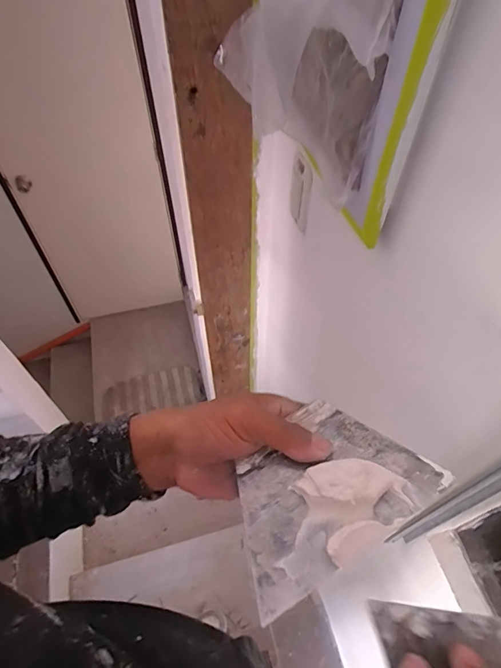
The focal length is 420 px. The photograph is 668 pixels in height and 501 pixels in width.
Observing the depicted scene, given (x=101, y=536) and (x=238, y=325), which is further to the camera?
(x=101, y=536)

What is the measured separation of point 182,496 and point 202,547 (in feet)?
1.190

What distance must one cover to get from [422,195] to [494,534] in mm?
348

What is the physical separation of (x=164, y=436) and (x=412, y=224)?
0.995 ft

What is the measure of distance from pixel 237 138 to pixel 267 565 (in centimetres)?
70.5

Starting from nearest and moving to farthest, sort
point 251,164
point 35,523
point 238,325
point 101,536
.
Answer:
1. point 35,523
2. point 251,164
3. point 238,325
4. point 101,536

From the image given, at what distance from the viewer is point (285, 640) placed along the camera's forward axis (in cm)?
121.4

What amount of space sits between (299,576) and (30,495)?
0.204 m

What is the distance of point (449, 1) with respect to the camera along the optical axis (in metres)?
0.271

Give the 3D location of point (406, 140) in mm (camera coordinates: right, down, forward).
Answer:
(129, -160, 344)

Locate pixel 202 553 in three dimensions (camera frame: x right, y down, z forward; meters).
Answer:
(-0.175, 0.808, 1.527)

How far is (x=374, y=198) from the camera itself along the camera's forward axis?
0.392 m

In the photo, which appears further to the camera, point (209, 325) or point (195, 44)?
point (209, 325)

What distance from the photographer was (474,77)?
0.315 meters

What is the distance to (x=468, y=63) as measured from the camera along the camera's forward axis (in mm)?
312

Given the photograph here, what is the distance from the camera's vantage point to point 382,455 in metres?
0.283

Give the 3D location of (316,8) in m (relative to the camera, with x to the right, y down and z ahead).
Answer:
(0.049, -0.241, 0.308)

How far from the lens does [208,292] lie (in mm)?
1045

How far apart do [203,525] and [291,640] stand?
0.706m

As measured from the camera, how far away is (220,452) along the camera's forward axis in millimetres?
288

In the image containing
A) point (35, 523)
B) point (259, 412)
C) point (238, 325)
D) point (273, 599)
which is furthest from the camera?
point (238, 325)

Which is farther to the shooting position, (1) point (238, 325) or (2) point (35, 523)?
(1) point (238, 325)

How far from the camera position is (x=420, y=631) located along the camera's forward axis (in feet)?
0.857
